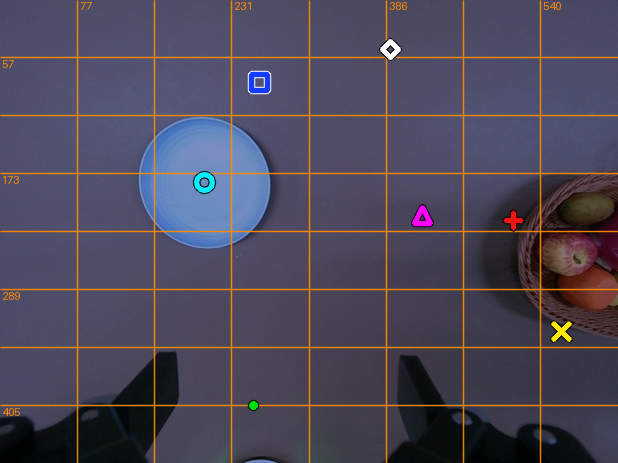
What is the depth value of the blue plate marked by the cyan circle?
58.3 centimetres
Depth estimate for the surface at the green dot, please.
67.1 centimetres
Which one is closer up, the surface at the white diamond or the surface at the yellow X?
the surface at the white diamond
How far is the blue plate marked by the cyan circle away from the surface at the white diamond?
34.6 centimetres
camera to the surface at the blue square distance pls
55.9 centimetres
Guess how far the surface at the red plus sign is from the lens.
60.9 centimetres
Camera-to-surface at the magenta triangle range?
60.5 centimetres
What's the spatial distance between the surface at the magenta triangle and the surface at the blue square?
32.8 centimetres
